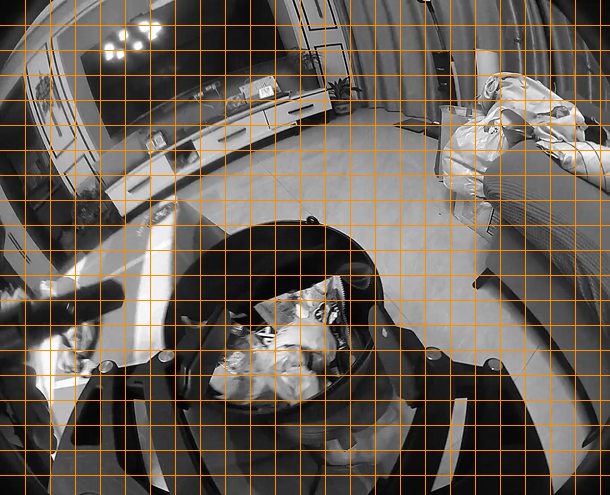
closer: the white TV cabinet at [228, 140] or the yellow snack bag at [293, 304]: The yellow snack bag.
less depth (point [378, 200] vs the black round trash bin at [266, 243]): The black round trash bin at [266, 243].
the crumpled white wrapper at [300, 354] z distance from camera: 8.1 inches.
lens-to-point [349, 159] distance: 51.4 inches.
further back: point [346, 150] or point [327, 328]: Point [346, 150].
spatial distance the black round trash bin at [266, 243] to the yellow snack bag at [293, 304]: 3.6 inches.
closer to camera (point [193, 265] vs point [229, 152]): Point [193, 265].
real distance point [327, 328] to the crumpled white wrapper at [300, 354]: 1.8 inches.
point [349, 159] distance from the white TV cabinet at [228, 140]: 38.4 inches.
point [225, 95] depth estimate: 64.6 inches.
